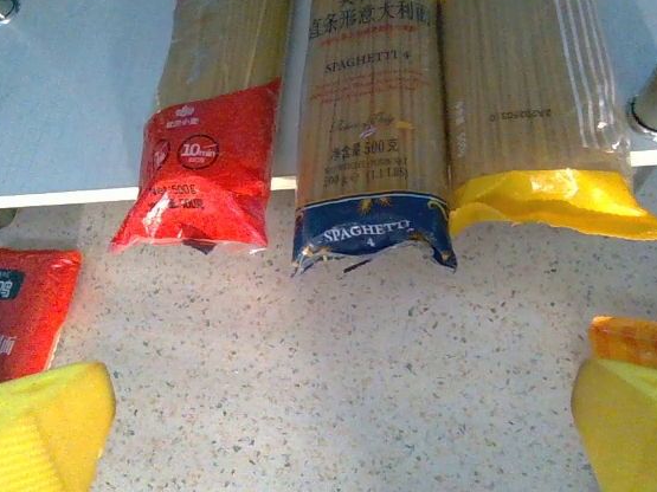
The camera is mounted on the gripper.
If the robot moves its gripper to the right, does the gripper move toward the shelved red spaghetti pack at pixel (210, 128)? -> Nope
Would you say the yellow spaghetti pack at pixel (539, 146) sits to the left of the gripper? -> Nope
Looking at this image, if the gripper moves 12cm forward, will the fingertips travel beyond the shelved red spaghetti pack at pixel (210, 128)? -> Nope
